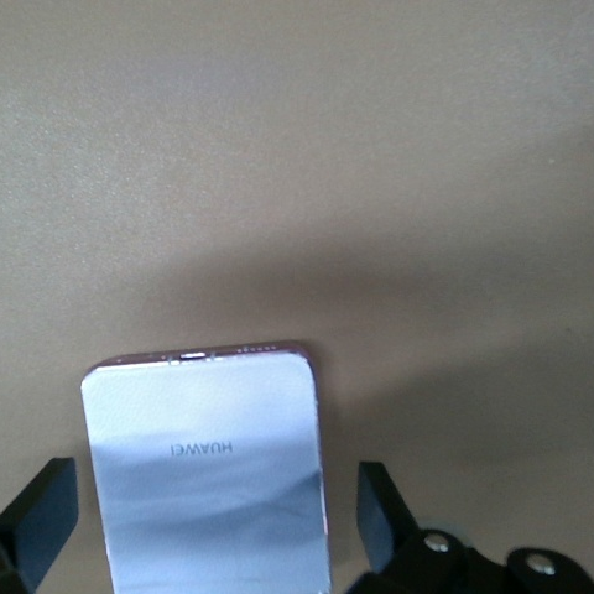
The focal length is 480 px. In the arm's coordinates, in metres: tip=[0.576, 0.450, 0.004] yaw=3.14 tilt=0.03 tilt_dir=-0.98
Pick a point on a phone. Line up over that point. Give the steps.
Phone: pixel (204, 433)
Going straight down, the gripper lands at: (221, 473)
Gap right in the picture ≈ -0.004 m
Gap up in the picture ≈ 0.019 m
Picture right, in the arm's axes = (cos(yaw), sin(yaw)) = (cos(3.14), sin(3.14)) = (-1.000, 0.002)
Picture up, in the arm's axes = (-sin(yaw), cos(yaw)) = (-0.002, -1.000)
Move = gap right * picture right + gap up * picture up = -0.004 * (-1.000, 0.002) + 0.019 * (-0.002, -1.000) = (0.004, -0.019) m
Target = tip + move = (0.576, 0.450) + (0.004, -0.019) = (0.580, 0.431) m
Length of the move = sqrt(0.004^2 + (-0.019)^2) = 0.019 m
Lined up already (within 0.02 m)? 0.019 < 0.02, so yes
